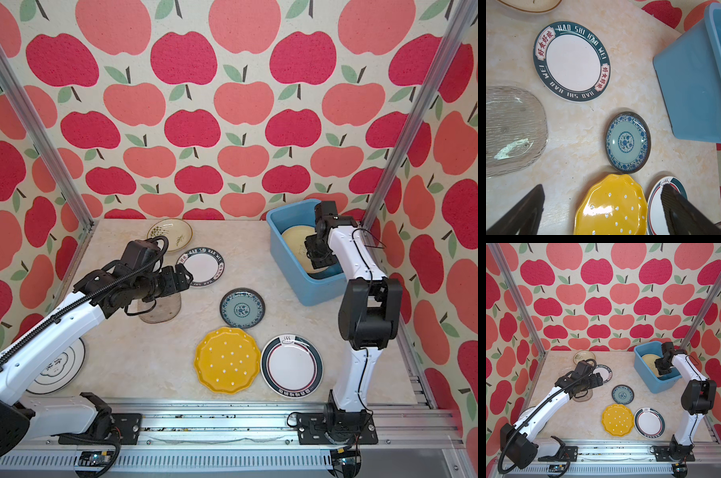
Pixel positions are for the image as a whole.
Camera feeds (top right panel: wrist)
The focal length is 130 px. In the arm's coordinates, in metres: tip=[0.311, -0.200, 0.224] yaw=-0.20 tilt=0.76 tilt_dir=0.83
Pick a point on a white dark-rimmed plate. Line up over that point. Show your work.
White dark-rimmed plate: at (572, 60)
Spot straight below the gripper: (558, 156)
Offset right in the image ≈ 0.021 m
Offset up in the image ≈ 0.209 m
Image right, in the arm's axes = (cos(yaw), sin(yaw)) = (cos(-0.20), sin(-0.20)) = (0.980, -0.199)
Image up, in the arm's axes = (-sin(yaw), cos(yaw)) = (0.199, 0.980)
Move = offset right · image right + offset up · image up = 0.021 · (0.980, -0.199) + 0.209 · (0.199, 0.980) = (0.062, 0.201) m
Target = tip + move = (0.311, -0.200) + (0.062, 0.201) = (0.373, 0.001) m
Distance to move = √(0.062² + 0.201²) = 0.210 m
Lined up before the move (within 0.02 m)? 0.210 ≥ 0.02, so no
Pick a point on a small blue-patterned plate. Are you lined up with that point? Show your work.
Small blue-patterned plate: at (628, 142)
Spot straight below the gripper: (558, 156)
Offset right in the image ≈ 0.184 m
Offset up in the image ≈ 0.025 m
Image right, in the arm's axes = (cos(yaw), sin(yaw)) = (cos(-0.20), sin(-0.20)) = (0.980, -0.199)
Image up, in the arm's axes = (-sin(yaw), cos(yaw)) = (0.199, 0.980)
Move = offset right · image right + offset up · image up = 0.184 · (0.980, -0.199) + 0.025 · (0.199, 0.980) = (0.185, -0.012) m
Target = tip + move = (0.311, -0.200) + (0.185, -0.012) = (0.496, -0.212) m
Distance to move = √(0.185² + (-0.012)²) = 0.185 m
Lined up (within 0.02 m)? 0.185 ≥ 0.02, so no
